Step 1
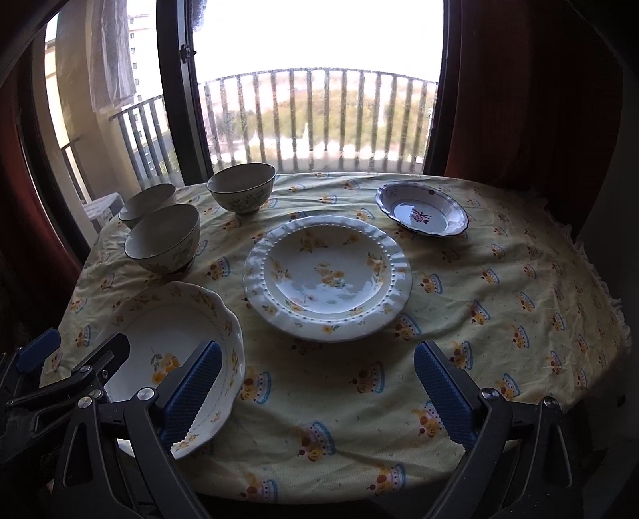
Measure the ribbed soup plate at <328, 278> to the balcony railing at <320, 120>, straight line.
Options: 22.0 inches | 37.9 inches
22.0 inches
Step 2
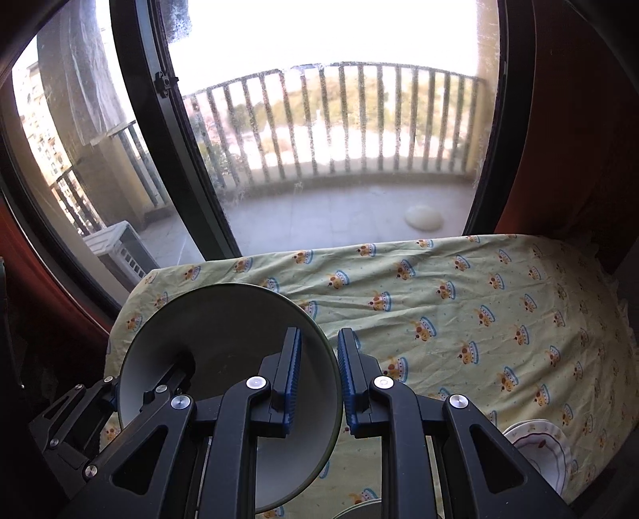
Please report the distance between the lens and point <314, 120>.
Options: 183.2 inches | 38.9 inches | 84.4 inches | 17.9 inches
17.9 inches
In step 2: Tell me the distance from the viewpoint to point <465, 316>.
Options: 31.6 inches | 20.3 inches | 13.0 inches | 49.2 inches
13.0 inches
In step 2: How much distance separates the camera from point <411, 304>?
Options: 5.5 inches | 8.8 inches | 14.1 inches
14.1 inches
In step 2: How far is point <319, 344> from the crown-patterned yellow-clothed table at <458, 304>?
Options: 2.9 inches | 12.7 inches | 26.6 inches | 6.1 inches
12.7 inches
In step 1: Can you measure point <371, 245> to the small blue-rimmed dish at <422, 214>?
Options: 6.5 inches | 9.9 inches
6.5 inches
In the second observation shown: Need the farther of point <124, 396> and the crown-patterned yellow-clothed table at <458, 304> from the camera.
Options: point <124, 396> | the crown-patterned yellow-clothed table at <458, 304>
the crown-patterned yellow-clothed table at <458, 304>
